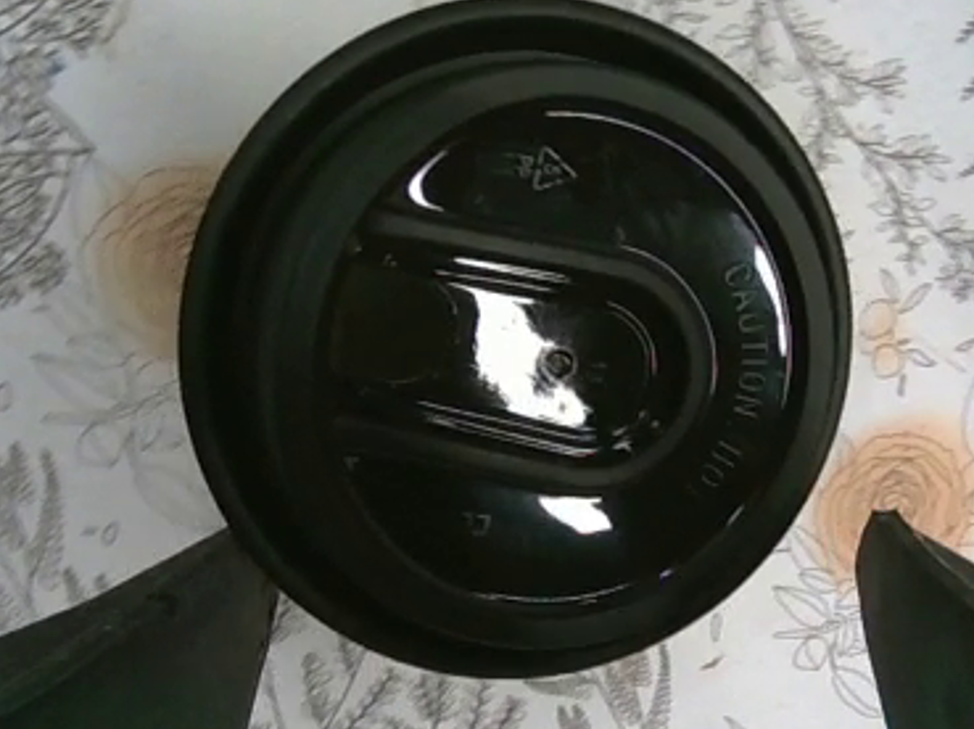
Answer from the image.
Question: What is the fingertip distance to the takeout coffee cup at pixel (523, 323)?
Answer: Approximately 4.1 centimeters.

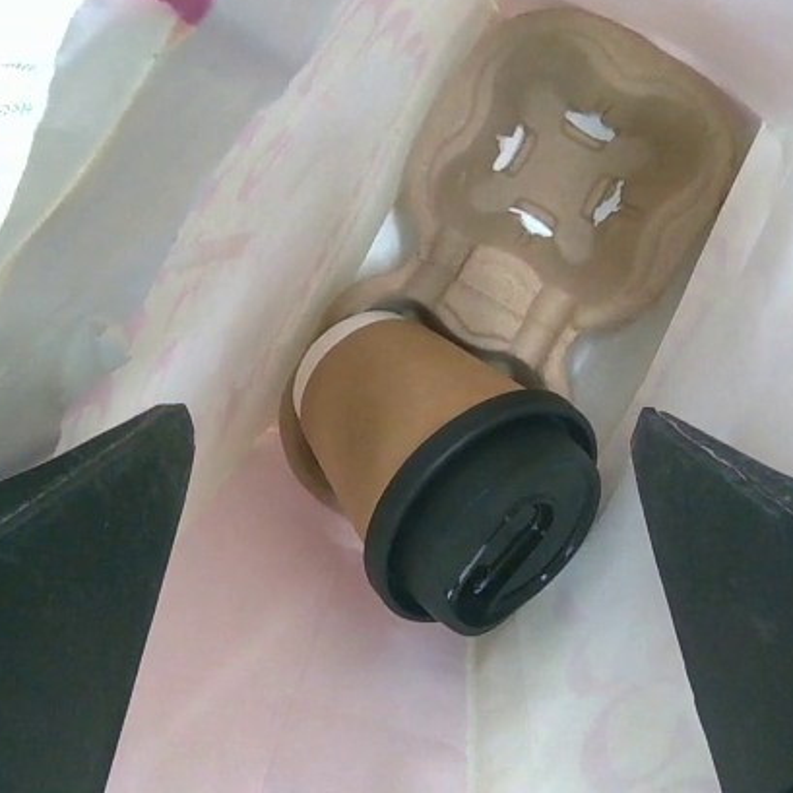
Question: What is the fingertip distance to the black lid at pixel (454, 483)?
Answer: Approximately 7.5 centimeters.

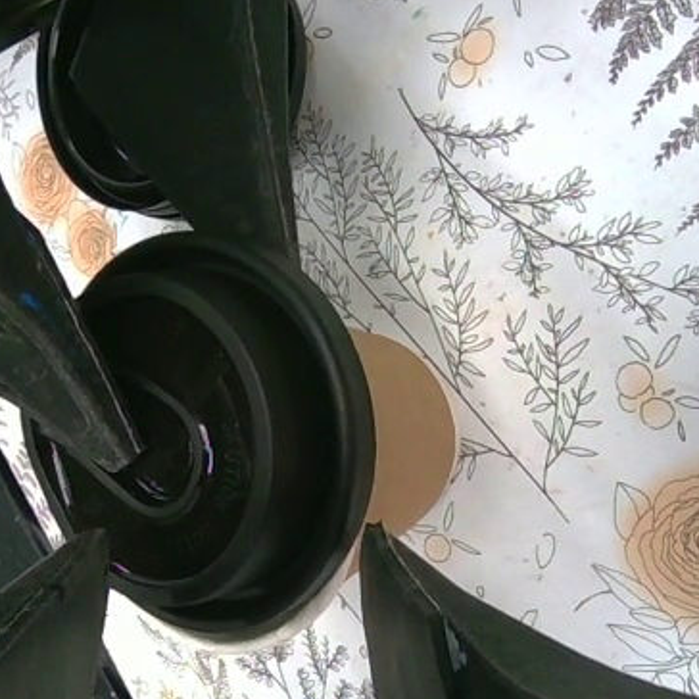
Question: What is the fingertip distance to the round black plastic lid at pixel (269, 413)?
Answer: Approximately 2.8 centimeters.

